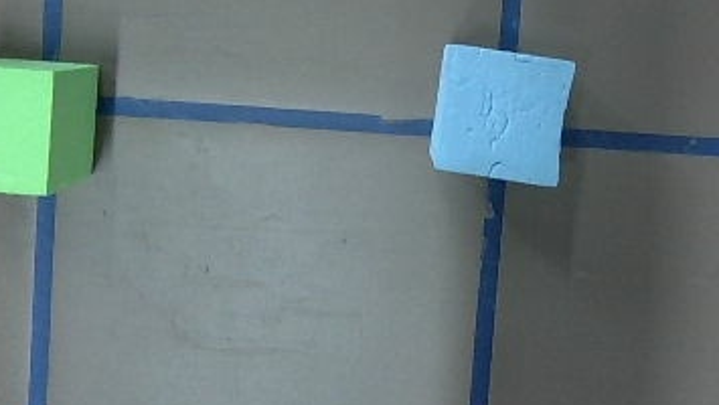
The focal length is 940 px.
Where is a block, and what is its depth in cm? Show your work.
Position in the image: (501, 104)
Edge pixels: (435, 105), (562, 124)
Apparent size = sqrt((562 - 435)^2 + (124 - 105)^2) = 128 px
Physical size: about 5.9 cm
Depth = focal length * physical size / apparent size = 940 * 5.9 / 128 = 43.3 cm
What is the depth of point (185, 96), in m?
0.50
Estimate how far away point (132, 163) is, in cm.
50.1
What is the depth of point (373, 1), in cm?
49.1
